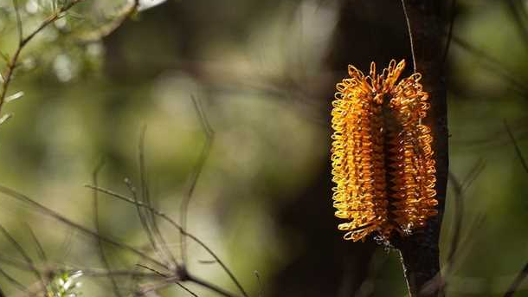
> Length of the orange banksia flower? Measure in millimetres. Digits only.
125
> Could you tell me the width of the orange banksia flower? Measure in millimetres. Digits only.
72
